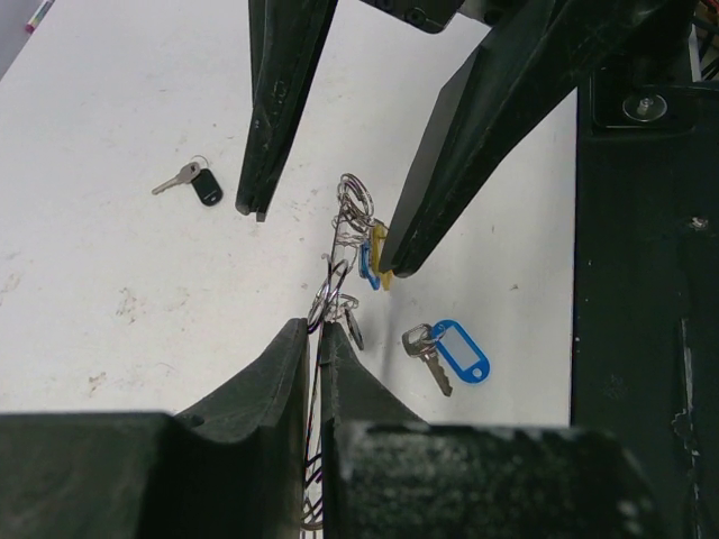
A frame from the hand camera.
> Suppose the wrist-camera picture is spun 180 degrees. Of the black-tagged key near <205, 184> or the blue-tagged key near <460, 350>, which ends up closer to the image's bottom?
the black-tagged key
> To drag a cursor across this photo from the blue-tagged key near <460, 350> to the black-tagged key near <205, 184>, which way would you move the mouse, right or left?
left
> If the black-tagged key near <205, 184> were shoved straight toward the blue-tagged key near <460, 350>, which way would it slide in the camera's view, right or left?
right
